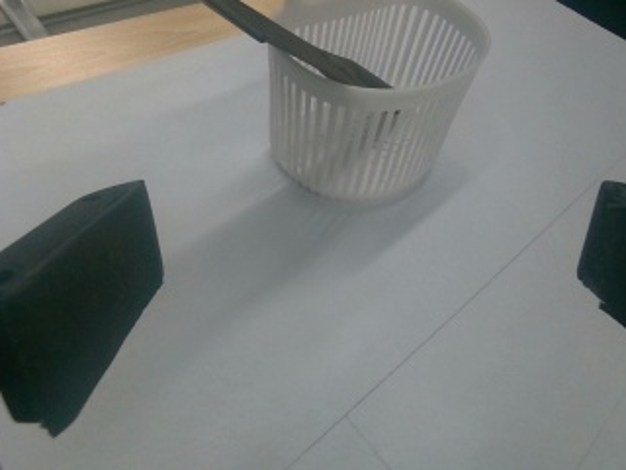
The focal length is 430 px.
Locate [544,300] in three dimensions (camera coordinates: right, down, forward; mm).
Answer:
(144, 41, 253)

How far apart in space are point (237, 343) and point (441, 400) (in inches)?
4.23

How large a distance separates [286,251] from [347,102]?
94 millimetres

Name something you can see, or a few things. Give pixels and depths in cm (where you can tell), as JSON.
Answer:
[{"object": "comb", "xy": [294, 46]}, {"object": "basket", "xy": [372, 108], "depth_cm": 20.9}]

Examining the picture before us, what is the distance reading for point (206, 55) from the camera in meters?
0.363

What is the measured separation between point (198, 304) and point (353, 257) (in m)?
0.092

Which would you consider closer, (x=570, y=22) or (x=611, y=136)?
(x=611, y=136)

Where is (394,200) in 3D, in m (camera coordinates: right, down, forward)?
(0.056, -0.023, 0.288)

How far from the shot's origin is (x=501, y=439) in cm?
20.2

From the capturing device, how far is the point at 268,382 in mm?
209

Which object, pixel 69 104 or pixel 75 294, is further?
pixel 69 104

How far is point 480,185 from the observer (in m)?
0.307

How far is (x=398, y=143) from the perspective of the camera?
0.778 feet

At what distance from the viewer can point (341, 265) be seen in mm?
253

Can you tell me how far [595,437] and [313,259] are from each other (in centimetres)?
17.6

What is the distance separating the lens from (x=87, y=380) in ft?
0.227

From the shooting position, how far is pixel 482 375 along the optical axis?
0.221m

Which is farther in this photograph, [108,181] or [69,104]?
[69,104]
